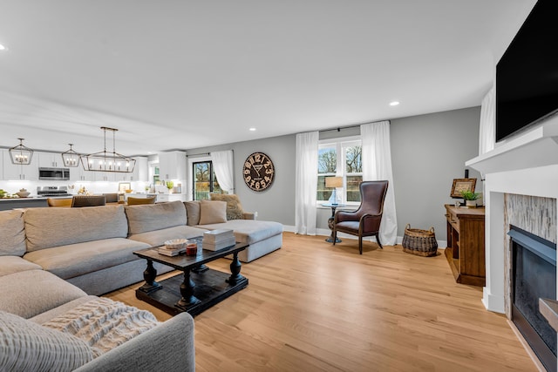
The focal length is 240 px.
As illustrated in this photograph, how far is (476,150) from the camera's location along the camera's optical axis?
142 inches

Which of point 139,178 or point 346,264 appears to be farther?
point 139,178

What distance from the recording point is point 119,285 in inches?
95.6

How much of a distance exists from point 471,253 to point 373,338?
157 cm

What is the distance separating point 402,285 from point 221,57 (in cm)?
293

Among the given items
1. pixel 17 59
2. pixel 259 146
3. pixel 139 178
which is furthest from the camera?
pixel 139 178

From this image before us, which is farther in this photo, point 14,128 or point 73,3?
point 14,128

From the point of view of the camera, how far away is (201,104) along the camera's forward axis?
3414 mm

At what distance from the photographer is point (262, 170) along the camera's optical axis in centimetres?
584

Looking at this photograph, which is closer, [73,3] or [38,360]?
[38,360]

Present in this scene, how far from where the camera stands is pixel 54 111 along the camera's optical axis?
3.57 m

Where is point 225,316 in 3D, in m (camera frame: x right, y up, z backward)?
(-0.45, -1.09, -1.96)

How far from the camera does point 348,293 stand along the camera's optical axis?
2.36 metres

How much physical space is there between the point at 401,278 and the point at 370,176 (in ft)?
6.96

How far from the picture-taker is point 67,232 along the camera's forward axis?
2.53 meters

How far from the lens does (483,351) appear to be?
1.54 m

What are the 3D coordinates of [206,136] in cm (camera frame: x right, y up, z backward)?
(-170, 116, -549)

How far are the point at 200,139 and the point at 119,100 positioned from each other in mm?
2731

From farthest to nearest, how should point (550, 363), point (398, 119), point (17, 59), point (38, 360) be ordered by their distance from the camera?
point (398, 119) → point (17, 59) → point (550, 363) → point (38, 360)

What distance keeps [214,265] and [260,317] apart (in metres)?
1.47

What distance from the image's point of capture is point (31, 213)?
240cm

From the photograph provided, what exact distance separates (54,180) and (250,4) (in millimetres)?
8577

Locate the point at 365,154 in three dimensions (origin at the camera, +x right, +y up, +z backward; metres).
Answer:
(1.63, 0.59, -4.43)
